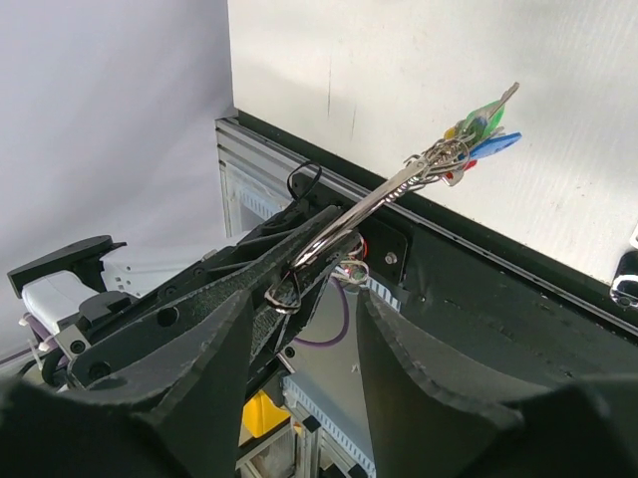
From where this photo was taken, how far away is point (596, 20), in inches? 10.8 inches.
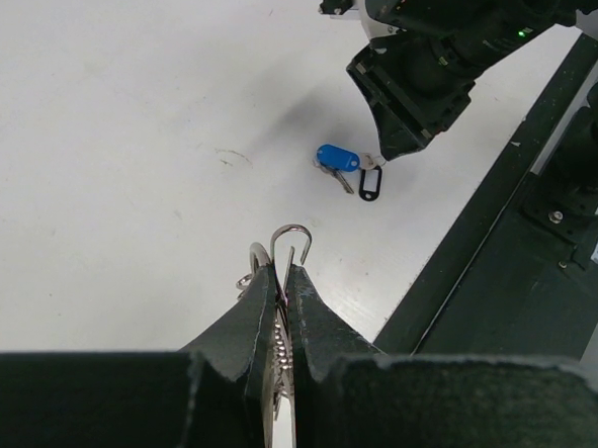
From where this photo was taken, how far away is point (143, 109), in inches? 19.5 inches.
